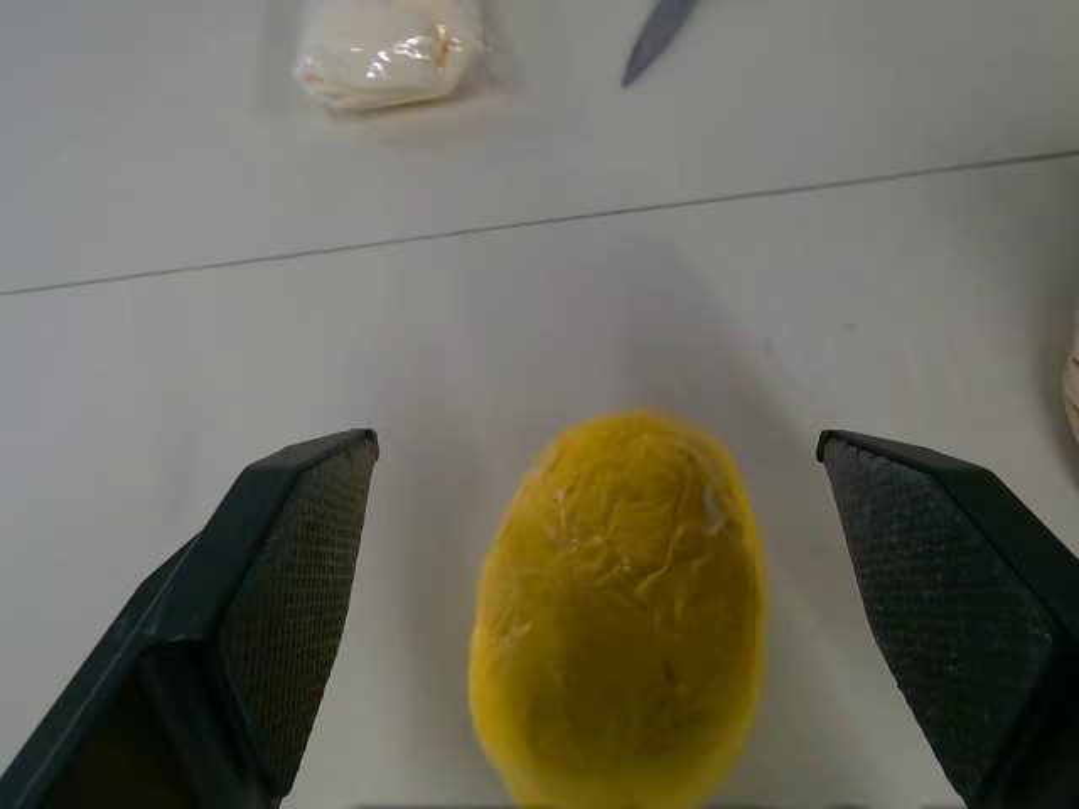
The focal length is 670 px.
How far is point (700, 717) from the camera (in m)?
0.100
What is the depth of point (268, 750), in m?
0.066
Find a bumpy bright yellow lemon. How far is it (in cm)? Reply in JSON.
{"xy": [616, 666], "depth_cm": 10.0}
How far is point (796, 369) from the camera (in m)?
0.181
